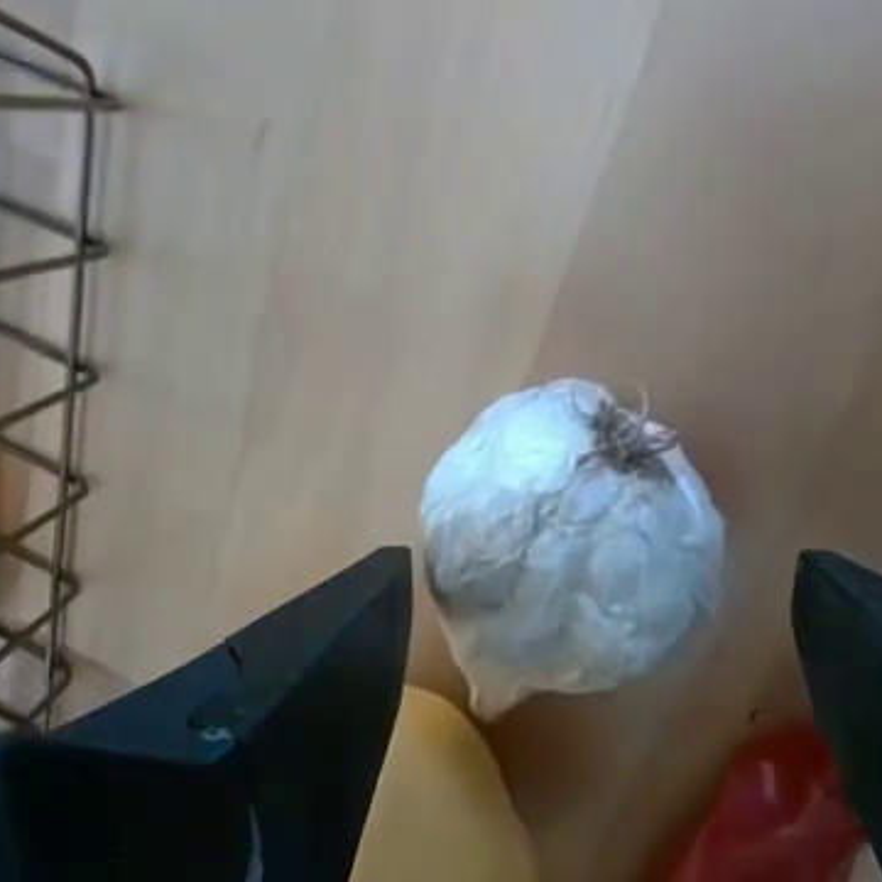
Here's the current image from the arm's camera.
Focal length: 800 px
What's the left-right, up-down, front-back correction to get the jaws on the whitish garlic bulb at pixel [569, 547]? Answer: Left 2 millimetres, then up 6 millimetres, then back 0 millimetres.
Would the red chili at pixel [768, 812] remain out ahead of the end effector after it moves 20 millimetres forward? Return a boolean. Answer: False
My camera shows the lemon at pixel [429, 797]; should I move up or down in this frame to point straight at it? Answer: Down.
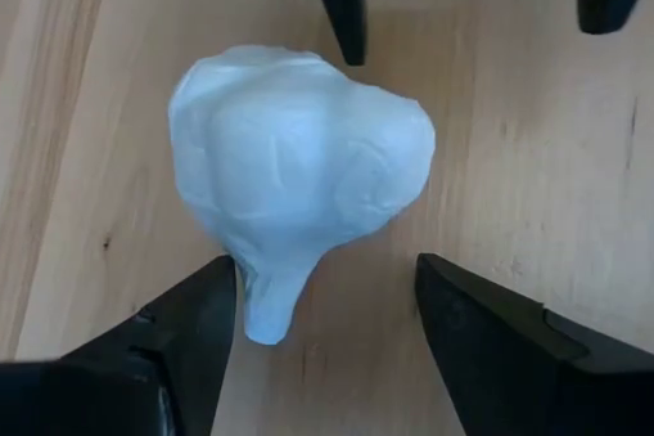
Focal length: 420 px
What's the left-right, up-down, front-back correction to get the jaws on the bulb at pixel [293, 176]? Answer: Left 9 millimetres, then up 34 millimetres, then back 23 millimetres.
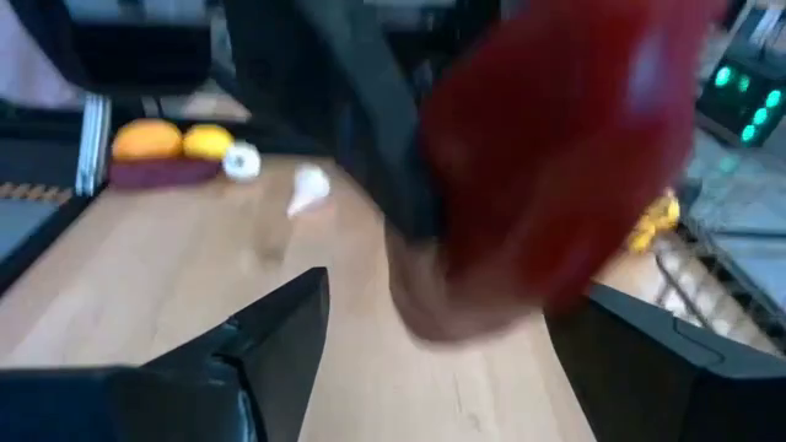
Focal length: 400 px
What's the left-right, up-down, front-back correction to get the jaws on the chili at pixel [554, 184]? Answer: Right 15 millimetres, then up 39 millimetres, then back 34 millimetres.
